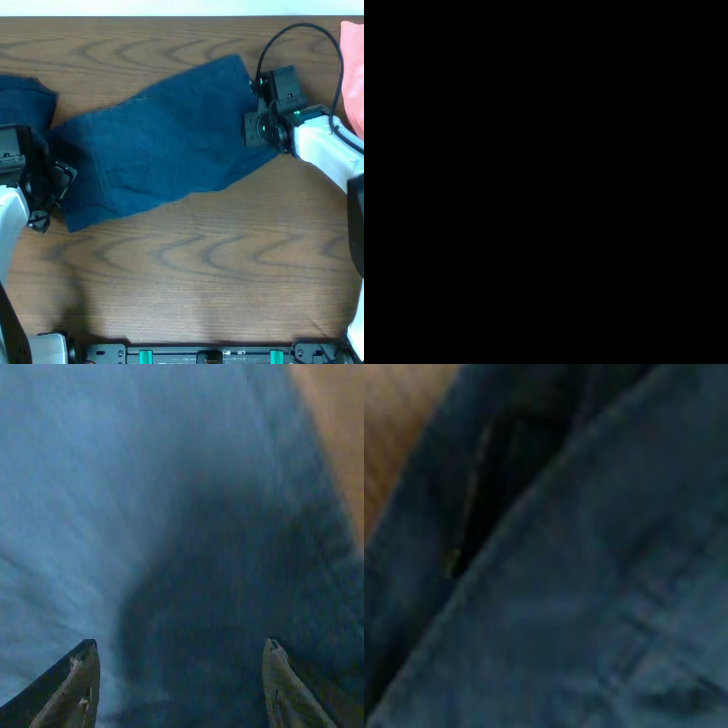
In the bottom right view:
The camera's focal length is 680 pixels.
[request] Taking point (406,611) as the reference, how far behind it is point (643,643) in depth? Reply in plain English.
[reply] The gap is 0.9 inches.
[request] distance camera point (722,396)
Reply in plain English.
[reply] Around 5.9 inches.
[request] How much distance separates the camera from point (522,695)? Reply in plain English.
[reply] About 6.1 inches.
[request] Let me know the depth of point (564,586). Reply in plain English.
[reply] 5.9 inches from the camera.
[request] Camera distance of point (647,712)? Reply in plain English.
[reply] I'd estimate 6.5 inches.
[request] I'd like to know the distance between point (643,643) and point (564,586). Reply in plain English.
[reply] Looks like 1.0 inches.
